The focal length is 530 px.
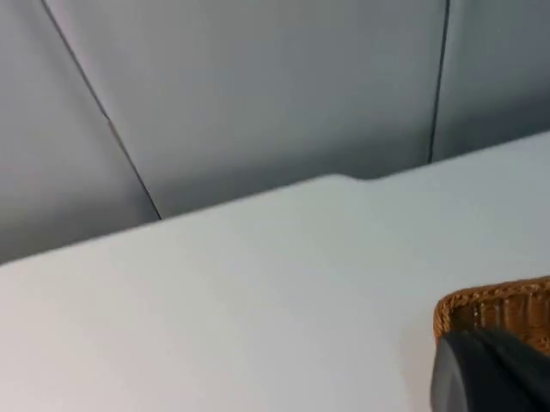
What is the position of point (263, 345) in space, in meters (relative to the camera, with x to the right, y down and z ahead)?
(-0.016, 0.139, 0.563)

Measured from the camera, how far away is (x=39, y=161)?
643 millimetres

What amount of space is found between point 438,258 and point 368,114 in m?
0.209

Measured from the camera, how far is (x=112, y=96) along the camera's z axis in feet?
1.937

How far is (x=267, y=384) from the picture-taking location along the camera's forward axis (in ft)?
1.761

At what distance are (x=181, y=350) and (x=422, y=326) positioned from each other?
25.7cm

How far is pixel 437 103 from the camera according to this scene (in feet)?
2.245

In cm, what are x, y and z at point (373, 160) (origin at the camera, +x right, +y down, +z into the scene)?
(13.4, -7.7, 74.5)

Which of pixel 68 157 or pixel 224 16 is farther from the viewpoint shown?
pixel 68 157

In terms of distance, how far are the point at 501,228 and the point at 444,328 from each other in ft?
0.605

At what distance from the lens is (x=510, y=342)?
0.360ft

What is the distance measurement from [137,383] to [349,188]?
340 mm

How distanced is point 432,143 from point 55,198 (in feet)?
1.691

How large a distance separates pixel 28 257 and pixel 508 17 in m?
0.701

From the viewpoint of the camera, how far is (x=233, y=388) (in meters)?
0.539

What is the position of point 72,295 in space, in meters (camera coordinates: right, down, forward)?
(-0.248, 0.097, 0.641)

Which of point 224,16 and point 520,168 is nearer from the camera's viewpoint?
point 224,16

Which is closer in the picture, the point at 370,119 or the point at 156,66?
the point at 156,66

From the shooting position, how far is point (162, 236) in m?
0.676

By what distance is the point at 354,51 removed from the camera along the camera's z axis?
1.981 feet

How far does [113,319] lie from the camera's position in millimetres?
611
